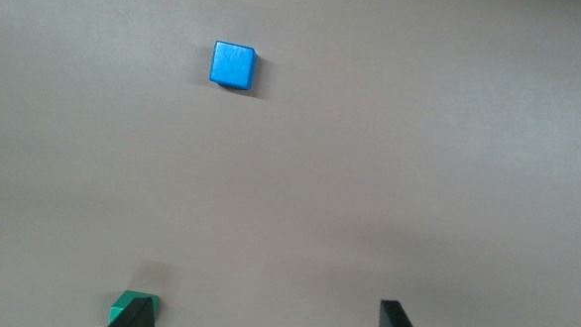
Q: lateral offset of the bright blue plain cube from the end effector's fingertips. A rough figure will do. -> 7 cm to the left.
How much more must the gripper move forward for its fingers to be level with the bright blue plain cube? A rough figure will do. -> 34 cm.
